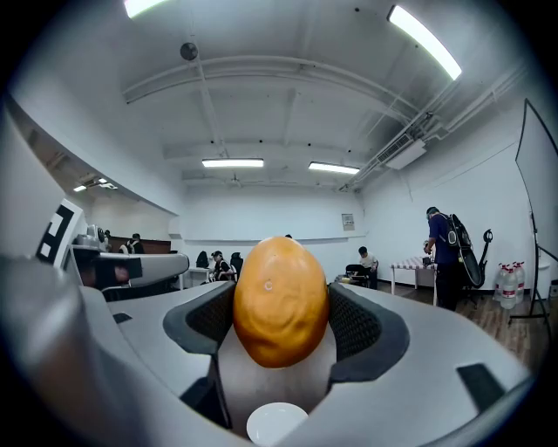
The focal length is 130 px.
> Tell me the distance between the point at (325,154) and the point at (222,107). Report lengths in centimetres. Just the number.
273.6
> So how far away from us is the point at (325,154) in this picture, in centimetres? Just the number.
333.3
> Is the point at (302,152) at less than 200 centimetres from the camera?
No.
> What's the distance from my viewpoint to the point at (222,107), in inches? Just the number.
79.3
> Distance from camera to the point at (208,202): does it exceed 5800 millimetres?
No.
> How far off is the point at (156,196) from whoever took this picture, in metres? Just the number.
2.636
